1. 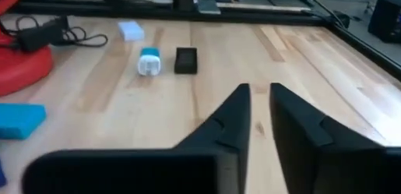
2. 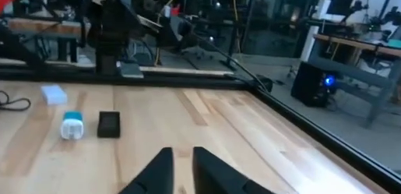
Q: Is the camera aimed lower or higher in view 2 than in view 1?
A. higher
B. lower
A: A
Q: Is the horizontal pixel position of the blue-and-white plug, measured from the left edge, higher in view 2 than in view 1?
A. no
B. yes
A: A
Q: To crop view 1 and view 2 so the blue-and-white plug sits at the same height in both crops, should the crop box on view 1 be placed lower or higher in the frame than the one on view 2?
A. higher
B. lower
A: A
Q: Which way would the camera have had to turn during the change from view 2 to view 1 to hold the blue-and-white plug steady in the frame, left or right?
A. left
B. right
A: B
